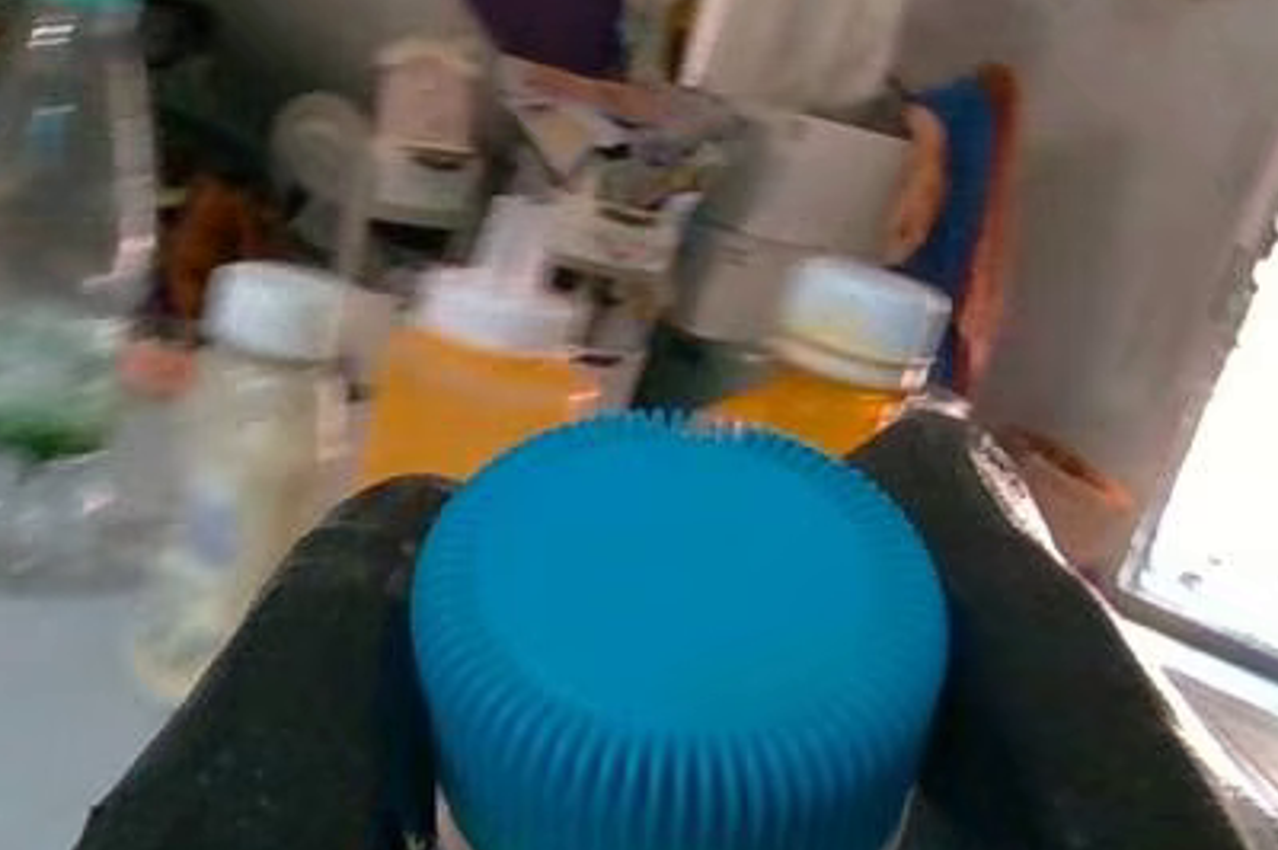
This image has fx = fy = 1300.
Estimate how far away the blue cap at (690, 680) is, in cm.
6.8
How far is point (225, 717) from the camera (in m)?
0.06
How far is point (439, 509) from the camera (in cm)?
8.0
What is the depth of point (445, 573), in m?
0.07
